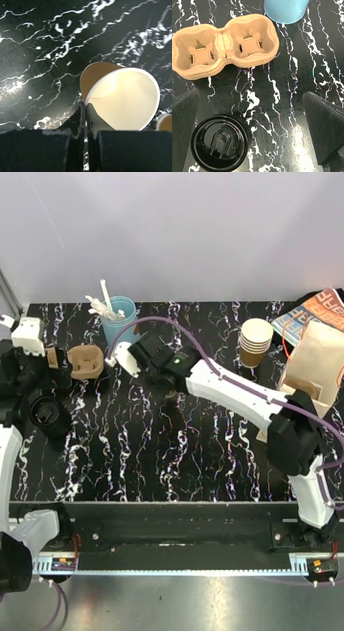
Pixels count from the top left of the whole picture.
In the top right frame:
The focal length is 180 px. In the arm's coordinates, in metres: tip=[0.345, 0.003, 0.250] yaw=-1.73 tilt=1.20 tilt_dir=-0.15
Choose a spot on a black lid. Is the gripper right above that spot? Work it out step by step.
Black lid: pixel (220, 144)
Where the gripper would land: (254, 119)
Offset right in the image ≈ -0.053 m
Offset up in the image ≈ -0.046 m
Image right, in the arm's axes = (cos(yaw), sin(yaw)) = (cos(-1.73), sin(-1.73)) = (-0.159, -0.987)
Image up, in the arm's axes = (-sin(yaw), cos(yaw)) = (0.987, -0.159)
Move = offset right · image right + offset up · image up = -0.053 · (-0.159, -0.987) + (-0.046) · (0.987, -0.159) = (-0.037, 0.060) m
Goal = tip + move = (0.345, 0.003) + (-0.037, 0.060) = (0.308, 0.063) m
Distance to move = √((-0.037)² + 0.060²) = 0.070 m
Lined up (within 0.02 m)? 0.070 ≥ 0.02, so no
